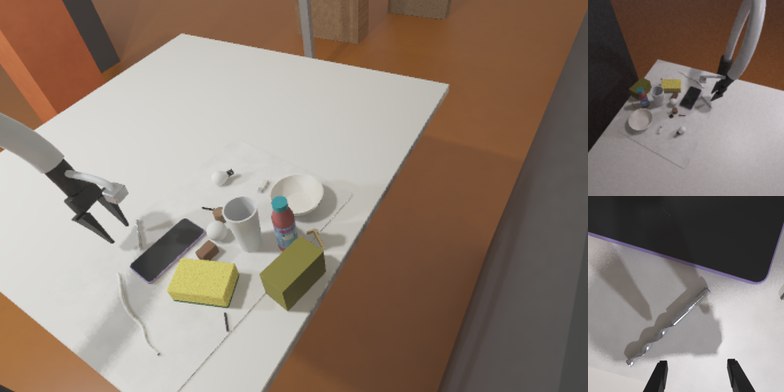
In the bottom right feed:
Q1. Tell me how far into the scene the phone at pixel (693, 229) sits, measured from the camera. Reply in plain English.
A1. In camera coordinates, the phone at pixel (693, 229) has a depth of 13.7 centimetres.

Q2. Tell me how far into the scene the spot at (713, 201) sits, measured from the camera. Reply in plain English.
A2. In camera coordinates, the spot at (713, 201) has a depth of 13.6 centimetres.

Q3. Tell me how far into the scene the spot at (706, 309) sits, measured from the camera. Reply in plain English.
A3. In camera coordinates, the spot at (706, 309) has a depth of 15.0 centimetres.

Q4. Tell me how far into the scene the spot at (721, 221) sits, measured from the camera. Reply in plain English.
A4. In camera coordinates, the spot at (721, 221) has a depth of 13.7 centimetres.

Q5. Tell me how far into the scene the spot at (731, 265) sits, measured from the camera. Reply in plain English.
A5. In camera coordinates, the spot at (731, 265) has a depth of 13.9 centimetres.

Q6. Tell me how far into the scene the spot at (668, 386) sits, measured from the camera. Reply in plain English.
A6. In camera coordinates, the spot at (668, 386) has a depth of 15.5 centimetres.

